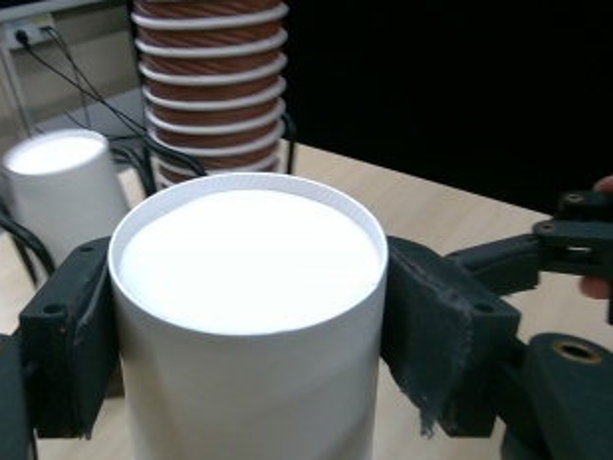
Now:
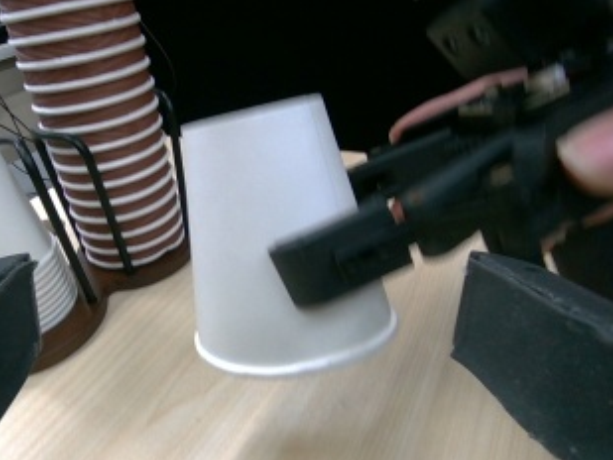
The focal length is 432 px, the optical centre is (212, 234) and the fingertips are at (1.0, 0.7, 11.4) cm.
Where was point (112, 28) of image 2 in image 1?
[260, 50]
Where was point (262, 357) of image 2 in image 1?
out of view
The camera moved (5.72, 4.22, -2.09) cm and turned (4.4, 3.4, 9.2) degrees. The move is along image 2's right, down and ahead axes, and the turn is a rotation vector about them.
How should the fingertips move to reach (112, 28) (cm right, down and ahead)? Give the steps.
In image 1: (260, 50)
Lens distortion: small
With the camera's turn undone = (260, 50) rotated by (-4.4, -3.4, -9.2) degrees = (207, 85)
Shift in x = 207 - 112 = 95 px
Pixels from centre = 207 - 212 = -5 px
Depth = (focal length * move right - pixels from centre * move ahead) / shift = (432 * 5.72 - (-5) * (-2.09)) / 95 = (2471.04 - 10.45) / 95 = 2460.59 / 95 = 25.9 cm
Right of the camera = (x - centre x) * depth / focal length = (112 - 212) * 25.9 / 432 = -6.0 cm
Down from the camera = (y - centre y) * depth / focal length = (28 - 234) * 25.9 / 432 = -12.4 cm
From the fingertips = (right, down, depth) - fingertips = (-6.0, -12.4, 25.9) - (1.0, 0.7, 11.4) = (-7.0, -13.1, 14.5) cm
Between the fingers? no
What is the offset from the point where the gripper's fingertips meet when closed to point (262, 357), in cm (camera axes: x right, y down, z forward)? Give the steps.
In image 1: out of view, so can't triangulate
Depth by eye: about 16.0 cm
Right of the camera = (x - centre x) * depth / focal length = (262 - 212) * 16.0 / 432 = 1.9 cm
Down from the camera = (y - centre y) * depth / focal length = (357 - 234) * 16.0 / 432 = 4.6 cm
From the fingertips = (right, down, depth) - fingertips = (1.9, 4.6, 16.0) - (1.0, 0.7, 11.4) = (0.9, 3.9, 4.6) cm
Between the fingers? no
